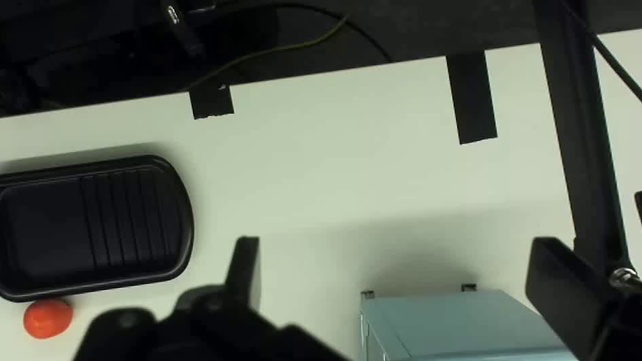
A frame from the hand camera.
Measure how far the surface at (487, 275) and the surface at (636, 146) are from each other. Roughly is fine. Write numbers in words.

twenty-six centimetres

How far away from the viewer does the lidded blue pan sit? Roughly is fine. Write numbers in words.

no lidded blue pan in view

Locate the red-orange fruit with one point.

(48, 318)

